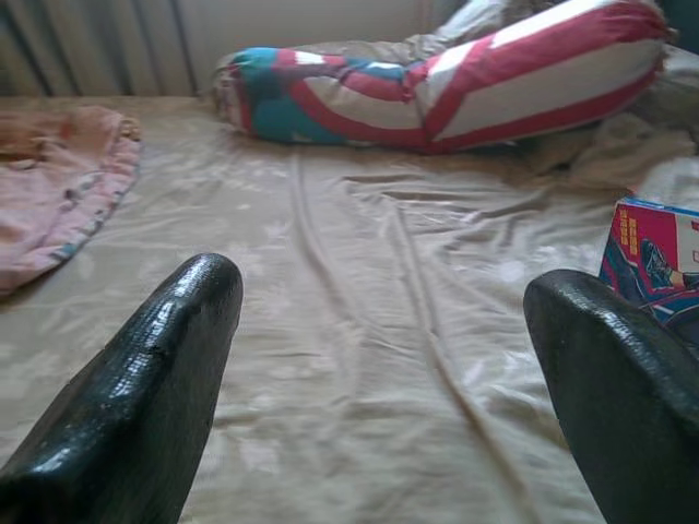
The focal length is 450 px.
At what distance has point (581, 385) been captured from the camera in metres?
0.079

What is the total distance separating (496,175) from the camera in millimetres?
864

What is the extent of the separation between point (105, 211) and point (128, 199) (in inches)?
2.44

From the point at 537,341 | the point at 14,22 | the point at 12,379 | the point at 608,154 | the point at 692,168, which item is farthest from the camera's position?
the point at 14,22

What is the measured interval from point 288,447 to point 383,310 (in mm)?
206

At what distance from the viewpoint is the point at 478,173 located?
0.872 meters

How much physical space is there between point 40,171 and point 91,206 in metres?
0.209

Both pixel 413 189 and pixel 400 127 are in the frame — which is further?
pixel 400 127

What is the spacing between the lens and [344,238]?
2.205 ft

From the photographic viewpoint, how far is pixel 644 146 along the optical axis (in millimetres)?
837

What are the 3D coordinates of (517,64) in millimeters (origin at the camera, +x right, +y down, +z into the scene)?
(304, -360, 796)

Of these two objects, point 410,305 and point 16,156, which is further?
point 16,156

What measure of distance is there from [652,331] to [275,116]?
98.0cm

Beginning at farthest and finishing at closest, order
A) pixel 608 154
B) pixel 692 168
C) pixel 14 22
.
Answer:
pixel 14 22
pixel 608 154
pixel 692 168

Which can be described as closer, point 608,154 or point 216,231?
point 216,231

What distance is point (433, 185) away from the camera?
824 mm

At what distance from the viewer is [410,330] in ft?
1.634

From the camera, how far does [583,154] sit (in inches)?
33.39

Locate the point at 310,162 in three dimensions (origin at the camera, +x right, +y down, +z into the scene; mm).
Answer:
(-85, -206, 910)

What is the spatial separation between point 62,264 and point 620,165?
3.163 ft

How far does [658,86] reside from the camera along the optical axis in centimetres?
83.8

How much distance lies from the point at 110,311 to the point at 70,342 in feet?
0.187

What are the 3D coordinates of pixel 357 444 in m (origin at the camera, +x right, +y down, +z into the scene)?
(0.005, 0.158, 0.374)
